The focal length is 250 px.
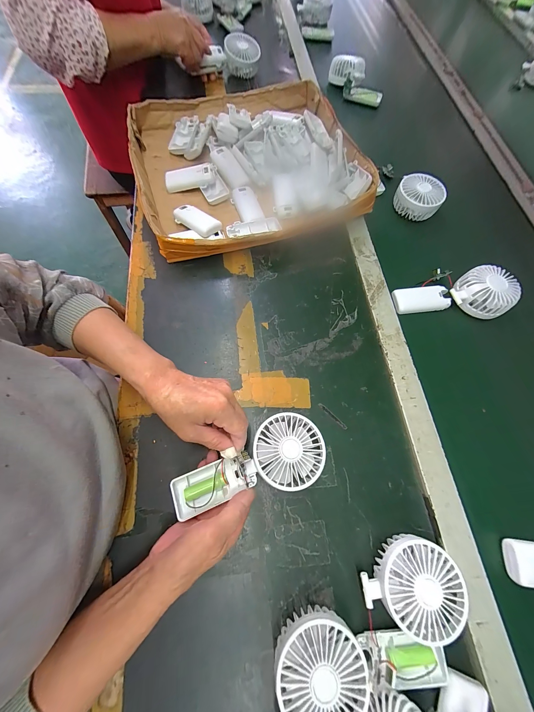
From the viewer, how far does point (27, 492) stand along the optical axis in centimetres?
19.6

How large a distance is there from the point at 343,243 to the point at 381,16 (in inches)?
38.07

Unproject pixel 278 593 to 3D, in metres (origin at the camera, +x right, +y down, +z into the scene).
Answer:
(0.014, 0.273, 0.290)

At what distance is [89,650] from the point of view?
214 millimetres

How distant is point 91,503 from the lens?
24.3 cm

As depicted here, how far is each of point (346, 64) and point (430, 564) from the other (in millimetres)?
988

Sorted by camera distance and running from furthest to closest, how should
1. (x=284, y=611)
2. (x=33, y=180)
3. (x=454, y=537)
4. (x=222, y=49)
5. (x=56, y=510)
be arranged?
(x=33, y=180), (x=222, y=49), (x=454, y=537), (x=284, y=611), (x=56, y=510)

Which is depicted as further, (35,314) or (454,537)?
(454,537)

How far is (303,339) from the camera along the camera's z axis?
15.96 inches

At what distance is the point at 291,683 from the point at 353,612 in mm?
92

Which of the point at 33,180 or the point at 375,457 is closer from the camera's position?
the point at 375,457

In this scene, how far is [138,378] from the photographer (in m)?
0.267

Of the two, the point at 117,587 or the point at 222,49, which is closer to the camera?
the point at 117,587

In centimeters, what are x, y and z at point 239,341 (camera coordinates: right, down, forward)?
(-4.3, -2.2, 39.5)

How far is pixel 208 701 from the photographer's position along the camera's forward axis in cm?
25.5

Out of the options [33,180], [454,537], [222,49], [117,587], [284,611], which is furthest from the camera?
[33,180]

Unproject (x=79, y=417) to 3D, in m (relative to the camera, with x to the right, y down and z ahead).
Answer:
(-0.184, 0.060, 0.247)

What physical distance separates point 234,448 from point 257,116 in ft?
2.092

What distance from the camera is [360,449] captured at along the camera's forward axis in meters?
0.351

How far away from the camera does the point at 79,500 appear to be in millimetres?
230

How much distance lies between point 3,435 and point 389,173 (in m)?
0.735

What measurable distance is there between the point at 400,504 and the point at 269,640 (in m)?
0.213

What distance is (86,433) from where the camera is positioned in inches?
9.87
